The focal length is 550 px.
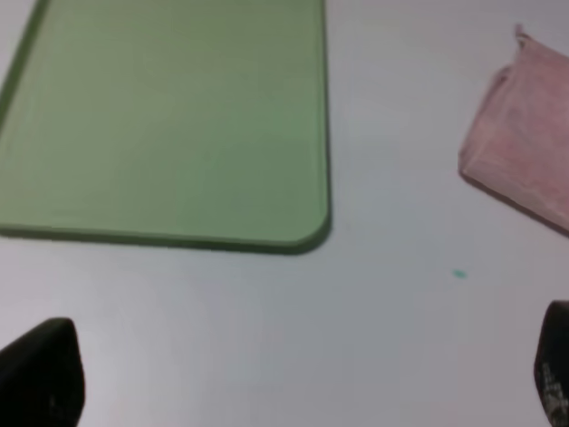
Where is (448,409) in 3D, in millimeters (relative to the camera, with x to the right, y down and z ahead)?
(100, 120, 341)

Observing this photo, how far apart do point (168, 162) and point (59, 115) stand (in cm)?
9.8

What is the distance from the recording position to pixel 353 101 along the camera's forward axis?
1.559 feet

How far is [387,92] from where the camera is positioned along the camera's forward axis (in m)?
0.48

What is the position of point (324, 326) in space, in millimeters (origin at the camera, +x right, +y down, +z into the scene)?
(27, 75, 364)

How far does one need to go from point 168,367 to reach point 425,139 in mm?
272

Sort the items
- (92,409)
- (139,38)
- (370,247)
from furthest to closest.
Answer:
(139,38), (370,247), (92,409)

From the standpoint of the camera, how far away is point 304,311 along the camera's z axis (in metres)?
0.37

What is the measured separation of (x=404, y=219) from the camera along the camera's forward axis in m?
0.41

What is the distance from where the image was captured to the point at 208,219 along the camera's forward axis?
39.6 cm

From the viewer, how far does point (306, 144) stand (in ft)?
1.45

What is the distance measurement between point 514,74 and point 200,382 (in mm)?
366

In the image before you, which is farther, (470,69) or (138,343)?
(470,69)

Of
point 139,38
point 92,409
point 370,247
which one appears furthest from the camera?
point 139,38

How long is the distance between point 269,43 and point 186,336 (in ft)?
0.92

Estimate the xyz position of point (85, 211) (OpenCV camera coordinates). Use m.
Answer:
(-0.141, -0.001, 0.392)

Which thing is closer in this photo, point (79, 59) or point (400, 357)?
point (400, 357)

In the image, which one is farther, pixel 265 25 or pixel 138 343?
pixel 265 25

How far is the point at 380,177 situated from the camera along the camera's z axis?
0.43 m

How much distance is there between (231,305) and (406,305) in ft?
0.39

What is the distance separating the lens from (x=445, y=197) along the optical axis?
0.43 meters

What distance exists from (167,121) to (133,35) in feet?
0.34

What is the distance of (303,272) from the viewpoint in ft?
1.26
